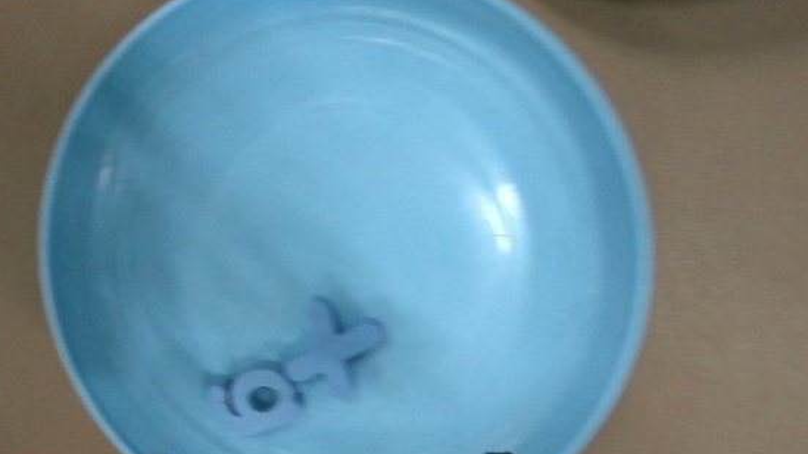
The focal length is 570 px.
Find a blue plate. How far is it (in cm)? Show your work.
Location: (345, 128)
Opposite edges: (89, 406), (601, 94)
Apparent span = sqrt((601 - 89)^2 + (406 - 94)^2) = 600 px
Actual span ≈ 19.9 cm
Distance from the camera = focal length * actual span / apparent span = 570 * 19.9 / 600 = 18.9 cm
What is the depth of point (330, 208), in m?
0.208
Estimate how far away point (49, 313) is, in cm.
19.6
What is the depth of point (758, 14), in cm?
19.1
